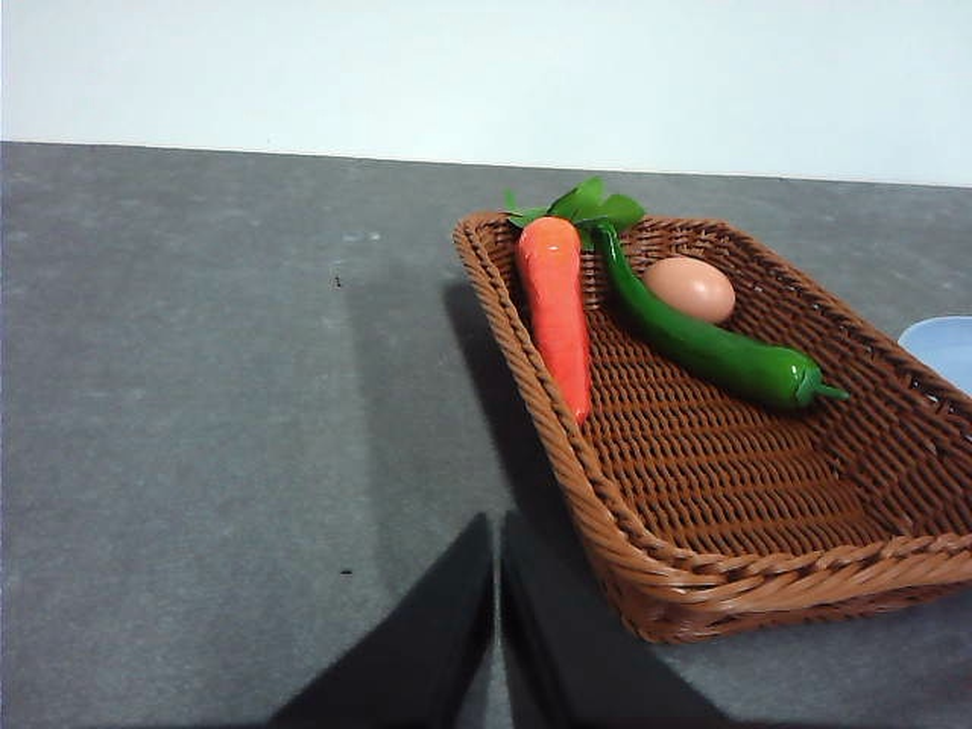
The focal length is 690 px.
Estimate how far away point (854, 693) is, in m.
0.245
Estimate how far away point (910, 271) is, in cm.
60.8
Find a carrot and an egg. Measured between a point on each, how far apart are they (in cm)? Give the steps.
Carrot: at (549, 249), depth ≈ 39.3 cm
Egg: at (693, 287), depth ≈ 41.6 cm
Offset in the image plane ≈ 9.1 cm
Depth offset = 41.6 − 39.3 = 2.3 cm
Total distance = √(offset in the image plane² + depth offset²) = √(9.1² + 2.3²) = 9.4 cm
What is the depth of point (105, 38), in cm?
59.6
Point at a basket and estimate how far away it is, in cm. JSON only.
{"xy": [726, 515], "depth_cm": 29.9}
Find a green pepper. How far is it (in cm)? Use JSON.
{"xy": [775, 375], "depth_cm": 34.9}
